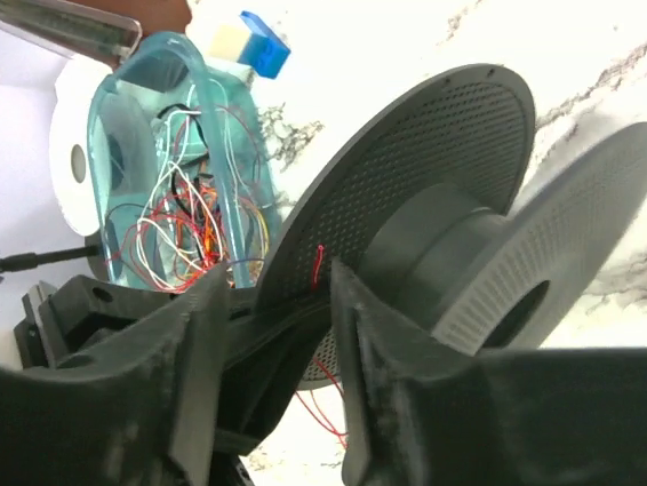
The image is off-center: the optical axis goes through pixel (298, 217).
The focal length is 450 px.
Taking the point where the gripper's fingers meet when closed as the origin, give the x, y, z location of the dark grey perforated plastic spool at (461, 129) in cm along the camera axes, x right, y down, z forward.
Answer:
[7.8, -5.8, 4.7]
